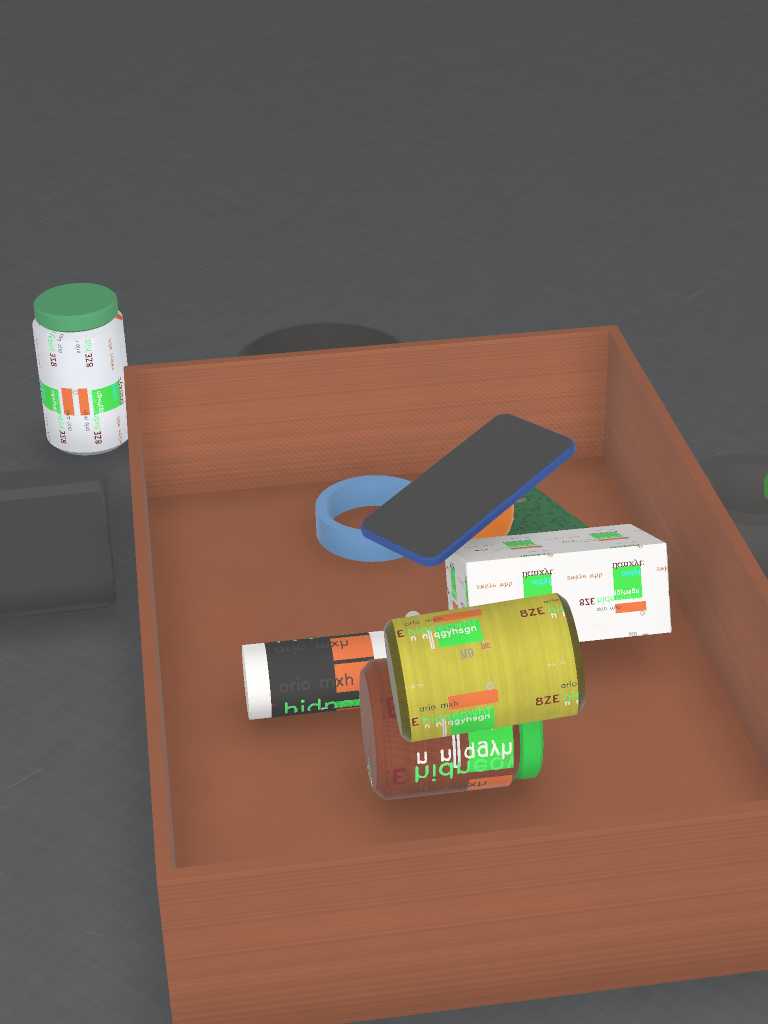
Prompt: Depth to the surface at 400,103, please. Use centimeters. Roughly is fine. Write numbers in words.
Response: two hundred thirty-six centimetres

Prompt: The surface at 201,79 is how far from the camera (centimeters)? Roughly is fine. Write numbers in words.
Response: two hundred forty-six centimetres

Prompt: camera to the surface at 640,397 distance pls
Use centimeters. Roughly is fine. Write numbers in words.
Response: one hundred forty-four centimetres

